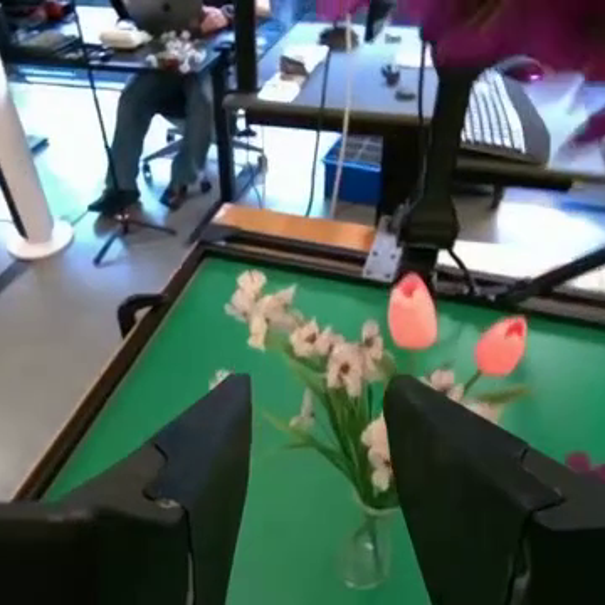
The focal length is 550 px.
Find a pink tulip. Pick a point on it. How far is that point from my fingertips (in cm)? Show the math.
Where the fingertips would meet: at (317, 403), depth ≈ 11.0 cm
Pink tulip: at (414, 316), depth ≈ 36.6 cm
Forward = object depth − fingertip depth = 36.6 − 11.0 = 25.6 cm
Right of the fingertips ≈ 8.9 cm
Down from the fingertips ≈ -1.3 cm
Total distance = √(forward² + right² + down²) = √(25.6² + 8.9² + (-1.3)²) = 27.1 cm
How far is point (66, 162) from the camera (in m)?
3.243
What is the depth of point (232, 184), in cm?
270.2
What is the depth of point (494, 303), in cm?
86.1
